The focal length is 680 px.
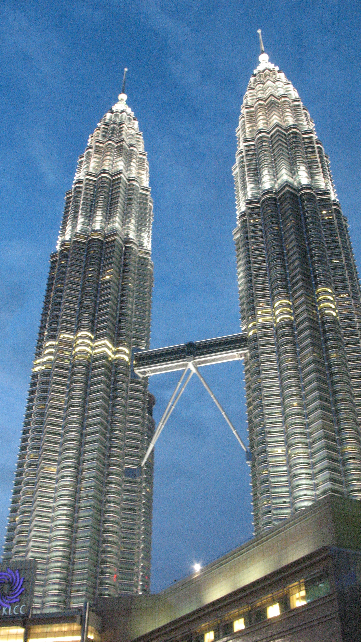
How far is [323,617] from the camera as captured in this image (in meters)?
57.6

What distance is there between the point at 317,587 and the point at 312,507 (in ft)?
56.5

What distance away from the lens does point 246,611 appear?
67750 millimetres

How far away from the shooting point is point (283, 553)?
77.4 meters

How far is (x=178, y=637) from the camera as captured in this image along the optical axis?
77812 millimetres

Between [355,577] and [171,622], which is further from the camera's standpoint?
[171,622]

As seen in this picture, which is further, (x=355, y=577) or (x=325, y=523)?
(x=325, y=523)

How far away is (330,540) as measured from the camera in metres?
70.9

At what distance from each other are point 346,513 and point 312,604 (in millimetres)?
15505

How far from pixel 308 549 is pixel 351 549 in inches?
222

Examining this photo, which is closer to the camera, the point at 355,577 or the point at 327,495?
the point at 355,577

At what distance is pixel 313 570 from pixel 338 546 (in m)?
11.0

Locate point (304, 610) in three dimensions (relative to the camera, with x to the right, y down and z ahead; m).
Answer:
(10.88, 25.46, 59.75)

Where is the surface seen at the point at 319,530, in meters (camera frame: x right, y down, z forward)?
(15.01, 22.60, 73.31)

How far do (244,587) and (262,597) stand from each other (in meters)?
2.35

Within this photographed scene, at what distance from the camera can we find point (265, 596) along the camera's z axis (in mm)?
65188

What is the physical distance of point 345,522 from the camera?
236ft

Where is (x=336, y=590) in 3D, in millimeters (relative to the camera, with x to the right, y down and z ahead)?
(13042, 22554, 56781)

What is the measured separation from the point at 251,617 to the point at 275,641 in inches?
178

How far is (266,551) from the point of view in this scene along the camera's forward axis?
79750 millimetres

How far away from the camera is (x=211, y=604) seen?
72.8 meters
